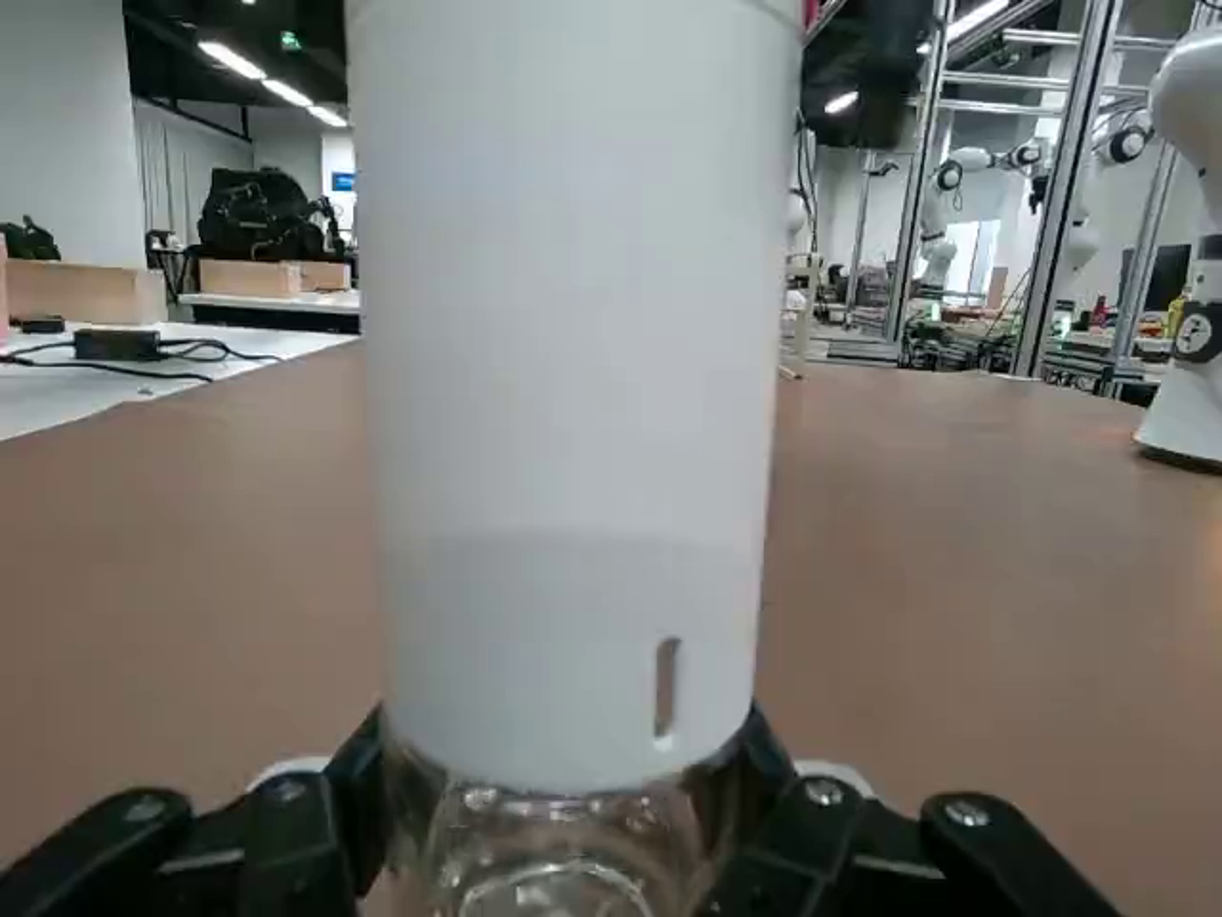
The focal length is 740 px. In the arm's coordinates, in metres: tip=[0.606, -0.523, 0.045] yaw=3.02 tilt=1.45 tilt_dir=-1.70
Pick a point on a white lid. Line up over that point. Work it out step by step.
White lid: pixel (575, 423)
Spot straight below the gripper: (566, 901)
Offset right in the picture ≈ 0.001 m
Offset up in the picture ≈ -0.055 m, ignoring height (the point only appears above the landing spot because of the viewpoint)
Picture right, in the arm's axes = (cos(yaw), sin(yaw)) = (cos(3.02), sin(3.02)) = (-0.993, 0.121)
Picture up, in the arm's axes = (-sin(yaw), cos(yaw)) = (-0.121, -0.993)
Move = offset right × picture right + offset up × picture up = 0.001 × (-0.993, 0.121) + (-0.055) × (-0.121, -0.993) = (0.006, 0.055) m
New position = tip + move = (0.606, -0.523) + (0.006, 0.055) = (0.612, -0.468) m
Length of the move = √(0.006² + 0.055²) = 0.055 m
Lined up before moving (within 0.02 m)? 0.055 ≥ 0.02, so no
